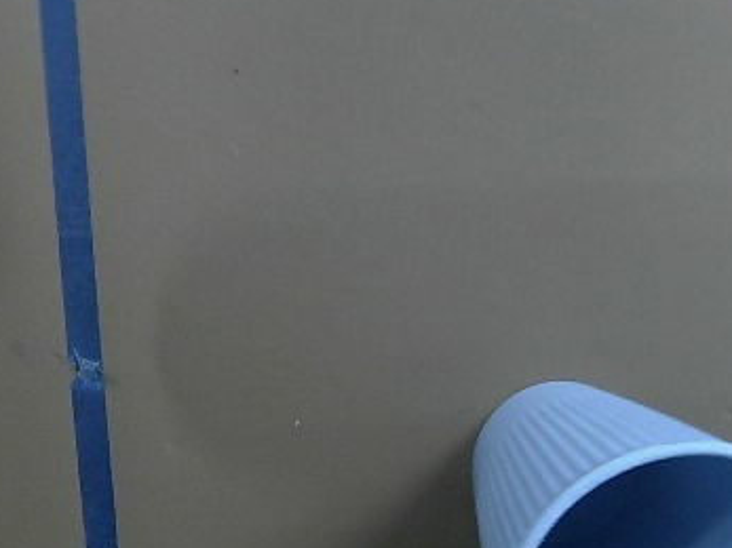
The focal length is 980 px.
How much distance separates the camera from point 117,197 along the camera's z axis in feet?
0.97

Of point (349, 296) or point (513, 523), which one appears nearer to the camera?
point (513, 523)

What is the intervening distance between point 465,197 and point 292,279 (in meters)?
0.06

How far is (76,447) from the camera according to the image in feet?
1.00

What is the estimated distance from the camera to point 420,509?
1.039 ft

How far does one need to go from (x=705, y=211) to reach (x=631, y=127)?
3.7 centimetres

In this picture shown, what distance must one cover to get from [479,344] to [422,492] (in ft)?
0.17

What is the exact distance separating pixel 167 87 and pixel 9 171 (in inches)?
2.05

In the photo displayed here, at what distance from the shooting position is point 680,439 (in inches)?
8.54

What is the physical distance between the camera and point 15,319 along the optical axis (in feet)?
0.98

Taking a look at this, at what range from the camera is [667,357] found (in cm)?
31.6

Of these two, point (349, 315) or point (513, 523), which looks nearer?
point (513, 523)

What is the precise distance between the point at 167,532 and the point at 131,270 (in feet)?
0.28

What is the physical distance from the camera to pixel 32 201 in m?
0.29

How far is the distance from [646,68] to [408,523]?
6.45 inches

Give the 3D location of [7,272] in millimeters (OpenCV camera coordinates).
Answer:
(-106, 0, 297)

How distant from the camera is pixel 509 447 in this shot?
0.27 metres

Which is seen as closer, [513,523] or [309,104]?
[513,523]

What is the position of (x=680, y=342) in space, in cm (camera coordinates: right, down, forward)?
(10.3, 2.2, 31.6)

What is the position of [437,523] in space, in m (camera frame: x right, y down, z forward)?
(0.024, 0.082, 0.318)

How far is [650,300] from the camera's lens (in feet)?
1.03
